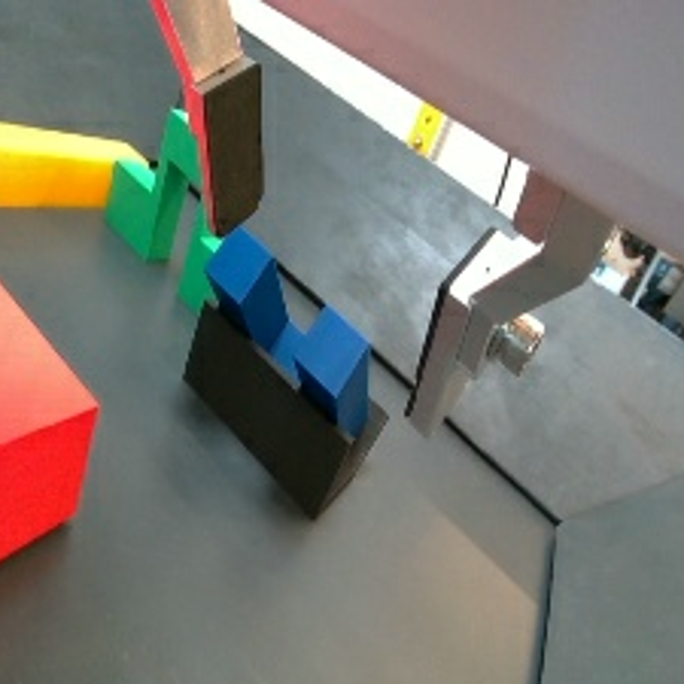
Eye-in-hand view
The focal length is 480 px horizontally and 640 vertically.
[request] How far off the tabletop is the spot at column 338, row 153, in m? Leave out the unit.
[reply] 0.102
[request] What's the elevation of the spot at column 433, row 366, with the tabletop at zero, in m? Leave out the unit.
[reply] 0.144
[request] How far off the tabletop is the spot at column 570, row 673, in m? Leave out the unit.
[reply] 0.017
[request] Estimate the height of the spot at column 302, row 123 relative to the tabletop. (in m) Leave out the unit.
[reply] 0.104
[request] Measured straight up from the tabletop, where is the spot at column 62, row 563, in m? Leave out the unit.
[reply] 0.000
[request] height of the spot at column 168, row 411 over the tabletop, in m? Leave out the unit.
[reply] 0.000
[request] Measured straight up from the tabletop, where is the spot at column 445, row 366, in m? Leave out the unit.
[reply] 0.146
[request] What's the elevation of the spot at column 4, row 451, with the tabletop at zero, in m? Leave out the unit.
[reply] 0.051
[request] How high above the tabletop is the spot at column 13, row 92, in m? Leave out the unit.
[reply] 0.034
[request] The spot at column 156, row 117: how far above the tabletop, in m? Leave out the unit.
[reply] 0.038
